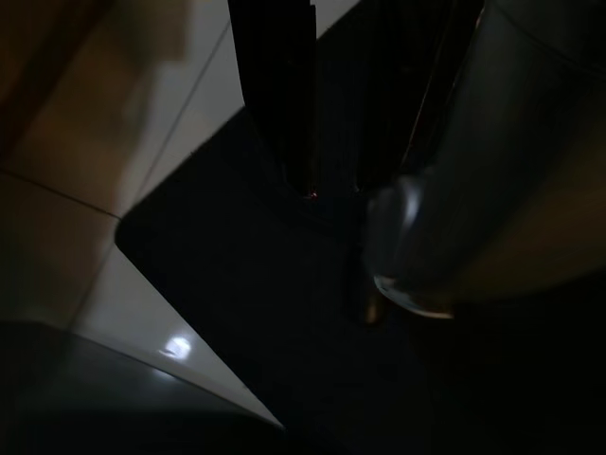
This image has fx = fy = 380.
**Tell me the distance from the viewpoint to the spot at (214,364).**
60.2 cm

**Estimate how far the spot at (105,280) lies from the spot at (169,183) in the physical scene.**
20.2 cm

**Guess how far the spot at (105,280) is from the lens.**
64.7 cm

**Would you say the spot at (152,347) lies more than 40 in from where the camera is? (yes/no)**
No

